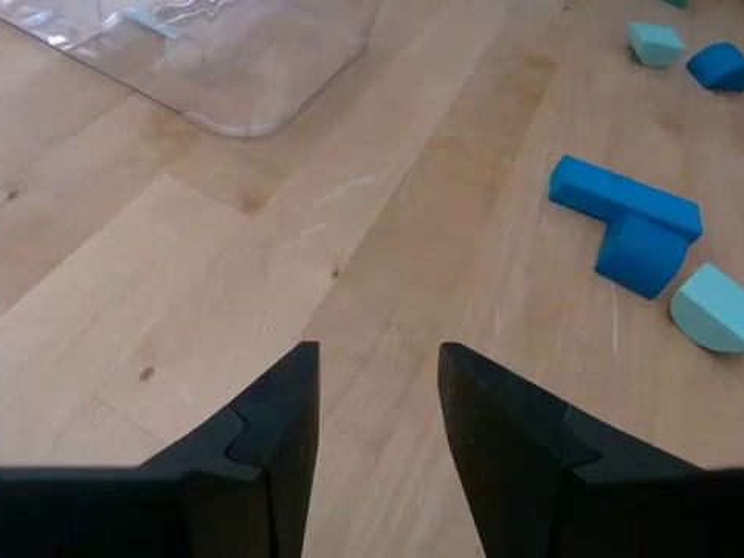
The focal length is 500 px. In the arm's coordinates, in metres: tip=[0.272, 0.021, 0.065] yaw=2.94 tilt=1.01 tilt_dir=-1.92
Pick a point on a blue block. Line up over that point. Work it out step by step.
Blue block: at (719, 67)
Spot straight below the gripper: (312, 471)
Error right in the image ≈ 0.287 m
Error up in the image ≈ 0.291 m
Image right, in the arm's axes = (cos(yaw), sin(yaw)) = (cos(2.94), sin(2.94)) = (-0.980, 0.200)
Image up, in the arm's axes = (-sin(yaw), cos(yaw)) = (-0.200, -0.980)
Move = error right × image right + error up × image up = 0.287 × (-0.980, 0.200) + 0.291 × (-0.200, -0.980) = (-0.339, -0.228) m
Target = tip + move = (0.272, 0.021) + (-0.339, -0.228) = (-0.067, -0.207) m
Distance to move = √((-0.339)² + (-0.228)²) = 0.409 m
Lined up before the move (within 0.02 m)? 0.409 ≥ 0.02, so no
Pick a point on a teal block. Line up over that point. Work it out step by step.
Teal block: at (719, 315)
Spot straight below the gripper: (312, 471)
Error right in the image ≈ 0.172 m
Error up in the image ≈ 0.068 m
Image right, in the arm's axes = (cos(yaw), sin(yaw)) = (cos(2.94), sin(2.94)) = (-0.980, 0.200)
Image up, in the arm's axes = (-sin(yaw), cos(yaw)) = (-0.200, -0.980)
Move = error right × image right + error up × image up = 0.172 × (-0.980, 0.200) + 0.068 × (-0.200, -0.980) = (-0.182, -0.032) m
Target = tip + move = (0.272, 0.021) + (-0.182, -0.032) = (0.090, -0.011) m
Distance to move = √((-0.182)² + (-0.032)²) = 0.185 m
Lined up before the move (within 0.02 m)? 0.185 ≥ 0.02, so no
